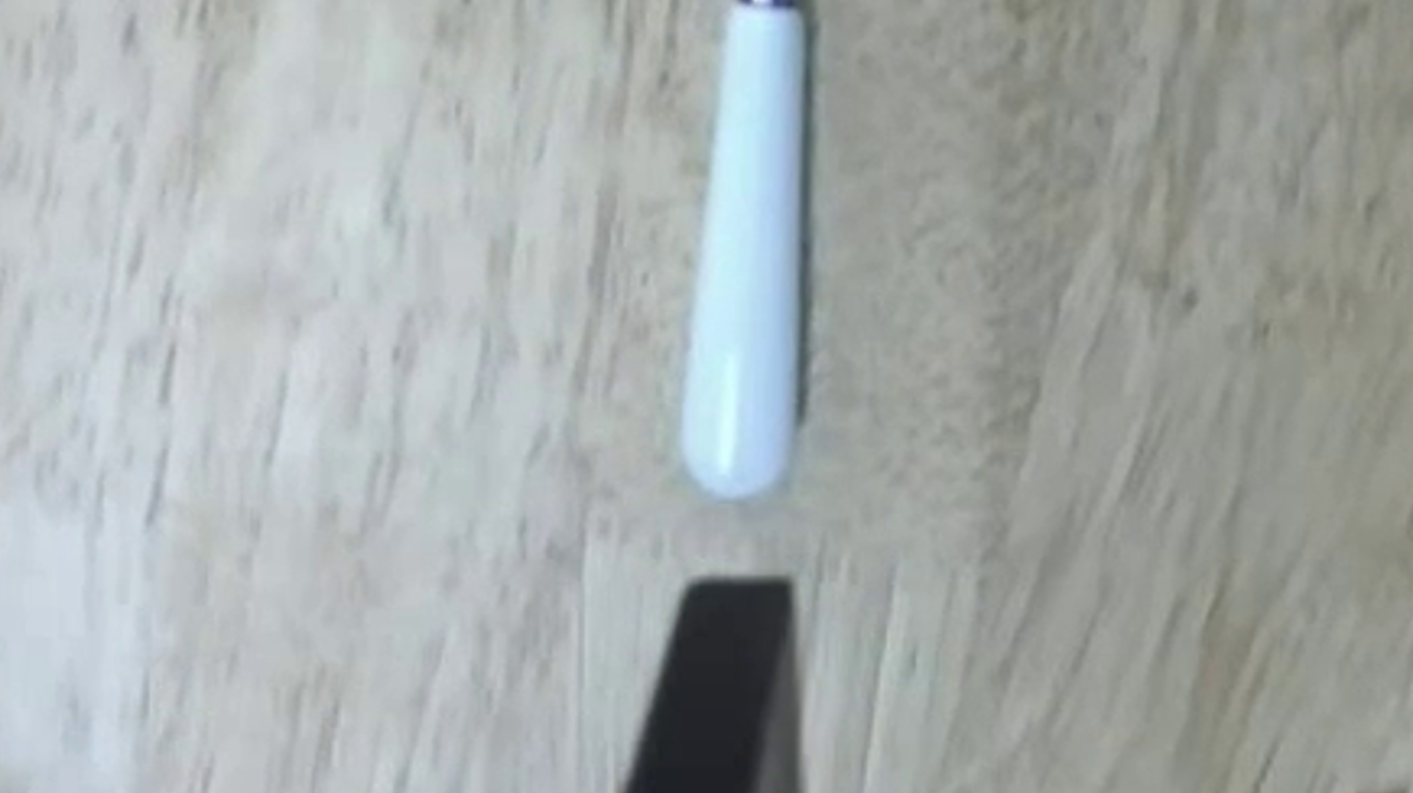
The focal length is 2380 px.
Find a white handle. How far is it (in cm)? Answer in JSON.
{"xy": [755, 154], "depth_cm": 27.1}
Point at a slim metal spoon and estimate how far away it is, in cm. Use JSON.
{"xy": [742, 388], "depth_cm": 28.2}
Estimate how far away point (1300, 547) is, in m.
0.304
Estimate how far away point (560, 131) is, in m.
0.276
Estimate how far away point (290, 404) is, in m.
0.289
